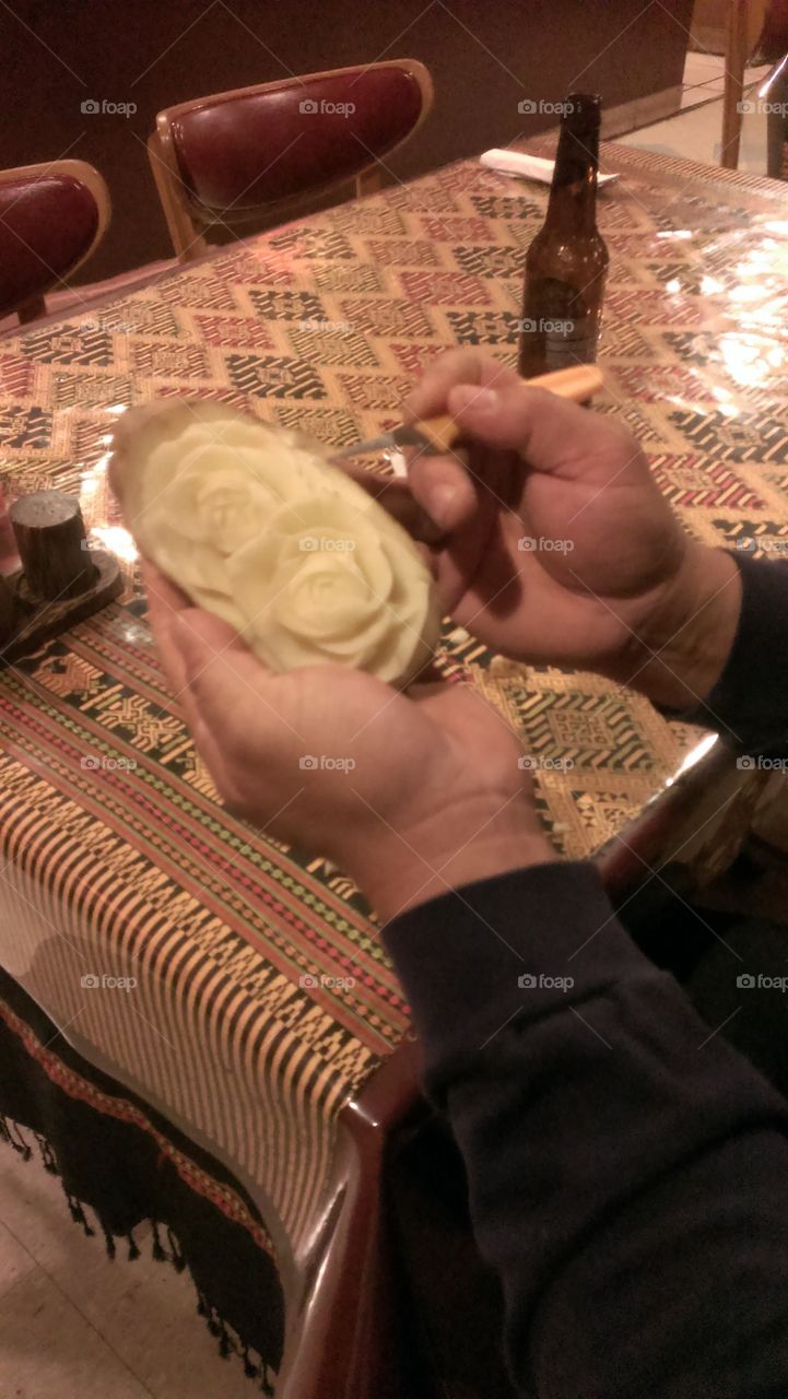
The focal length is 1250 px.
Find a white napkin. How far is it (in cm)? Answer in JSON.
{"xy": [528, 165], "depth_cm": 135.2}
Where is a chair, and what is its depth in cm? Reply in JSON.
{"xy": [280, 145], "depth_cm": 136.3}
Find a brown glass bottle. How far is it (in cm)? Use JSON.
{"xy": [566, 255], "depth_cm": 104.7}
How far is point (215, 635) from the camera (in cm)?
68.7
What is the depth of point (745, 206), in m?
1.299
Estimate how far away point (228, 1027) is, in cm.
66.1
